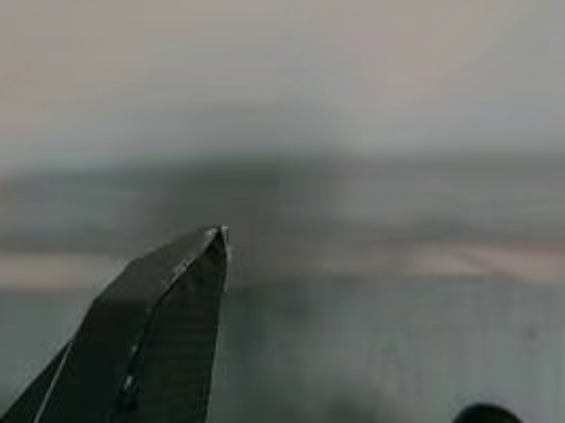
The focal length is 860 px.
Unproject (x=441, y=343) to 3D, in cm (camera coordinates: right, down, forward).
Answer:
(12.1, 9.9, 64.0)

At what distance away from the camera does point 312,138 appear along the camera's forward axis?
264 mm

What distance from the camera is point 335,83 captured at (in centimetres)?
25.6

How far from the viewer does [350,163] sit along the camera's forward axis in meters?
0.26

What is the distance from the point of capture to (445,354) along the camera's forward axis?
639mm

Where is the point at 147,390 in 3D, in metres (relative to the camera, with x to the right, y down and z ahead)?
(-0.012, 0.016, 0.084)

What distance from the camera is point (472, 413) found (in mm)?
636

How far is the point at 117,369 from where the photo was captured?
0.267 ft

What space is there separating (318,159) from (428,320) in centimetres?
40.1

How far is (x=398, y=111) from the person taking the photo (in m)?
0.25

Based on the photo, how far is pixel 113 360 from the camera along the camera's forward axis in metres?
0.08

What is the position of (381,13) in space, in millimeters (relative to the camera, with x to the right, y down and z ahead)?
(29, -58, 246)

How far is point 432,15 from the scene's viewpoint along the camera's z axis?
0.788 feet

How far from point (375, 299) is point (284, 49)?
418mm

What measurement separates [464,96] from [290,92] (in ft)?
0.18
